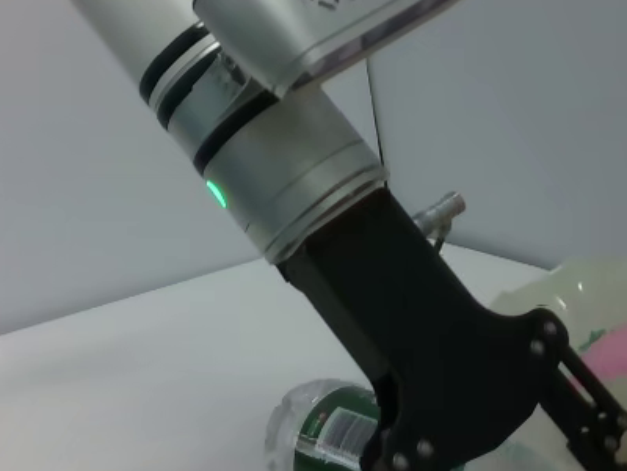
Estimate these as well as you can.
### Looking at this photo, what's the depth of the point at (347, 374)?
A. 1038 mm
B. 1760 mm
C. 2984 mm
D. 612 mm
D. 612 mm

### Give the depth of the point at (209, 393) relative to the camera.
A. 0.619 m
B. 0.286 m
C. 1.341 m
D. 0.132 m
A. 0.619 m

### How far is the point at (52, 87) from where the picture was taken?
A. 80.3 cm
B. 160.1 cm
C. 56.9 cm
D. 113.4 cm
A. 80.3 cm

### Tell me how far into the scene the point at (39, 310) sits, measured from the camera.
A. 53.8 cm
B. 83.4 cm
B. 83.4 cm

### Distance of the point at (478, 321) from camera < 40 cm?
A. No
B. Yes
B. Yes

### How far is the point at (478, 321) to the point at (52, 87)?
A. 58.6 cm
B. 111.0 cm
A. 58.6 cm

